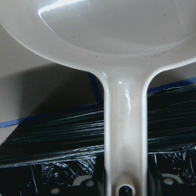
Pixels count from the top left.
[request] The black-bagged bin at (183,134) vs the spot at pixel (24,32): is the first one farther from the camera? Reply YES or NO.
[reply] YES.
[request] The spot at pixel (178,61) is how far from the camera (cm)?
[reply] 14.9 centimeters.
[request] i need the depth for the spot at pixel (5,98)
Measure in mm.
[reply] 297 millimeters.
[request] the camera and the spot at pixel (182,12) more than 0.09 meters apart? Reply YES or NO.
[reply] YES.
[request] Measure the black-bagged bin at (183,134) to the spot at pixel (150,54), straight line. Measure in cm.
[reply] 9.1 centimeters.
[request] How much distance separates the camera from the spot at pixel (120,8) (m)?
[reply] 0.190 meters.
